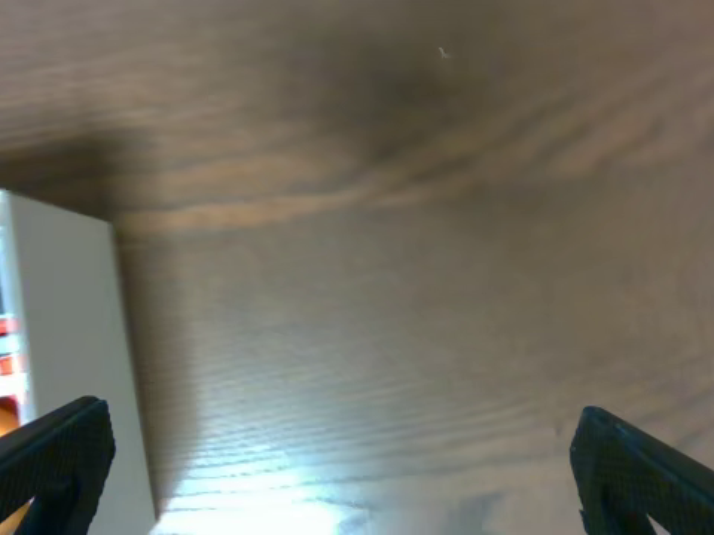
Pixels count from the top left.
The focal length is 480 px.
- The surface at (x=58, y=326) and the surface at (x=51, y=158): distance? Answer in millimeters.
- approximately 137 mm
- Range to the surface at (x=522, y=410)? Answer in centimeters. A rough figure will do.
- approximately 29 cm
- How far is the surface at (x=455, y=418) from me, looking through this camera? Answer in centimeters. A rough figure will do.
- approximately 29 cm
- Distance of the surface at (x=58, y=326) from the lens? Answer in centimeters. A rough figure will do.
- approximately 22 cm
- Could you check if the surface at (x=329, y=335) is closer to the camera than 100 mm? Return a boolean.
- false
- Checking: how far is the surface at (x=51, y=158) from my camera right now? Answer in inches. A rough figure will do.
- approximately 12 in
